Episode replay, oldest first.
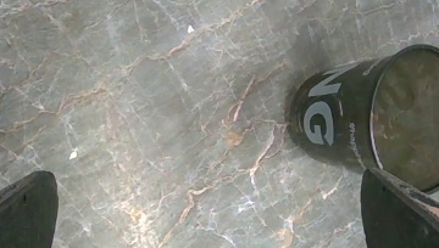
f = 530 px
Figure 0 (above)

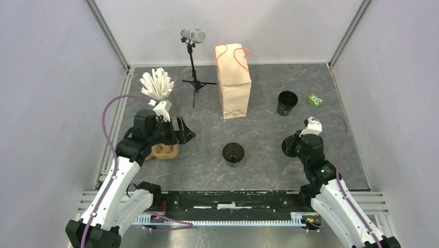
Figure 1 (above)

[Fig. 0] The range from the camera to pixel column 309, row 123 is 35cm.
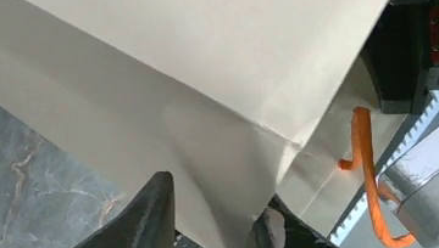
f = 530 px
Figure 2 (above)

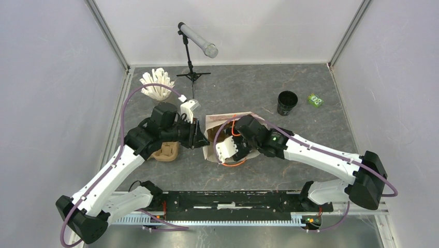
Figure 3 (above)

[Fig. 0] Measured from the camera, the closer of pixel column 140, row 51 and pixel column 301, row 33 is pixel column 140, row 51.
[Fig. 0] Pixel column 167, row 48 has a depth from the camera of 33cm.
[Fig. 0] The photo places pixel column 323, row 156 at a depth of 35cm.
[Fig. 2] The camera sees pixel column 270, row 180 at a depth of 11cm.
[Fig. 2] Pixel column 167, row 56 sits 10cm from the camera.
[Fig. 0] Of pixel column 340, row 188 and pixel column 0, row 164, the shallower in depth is pixel column 0, row 164.
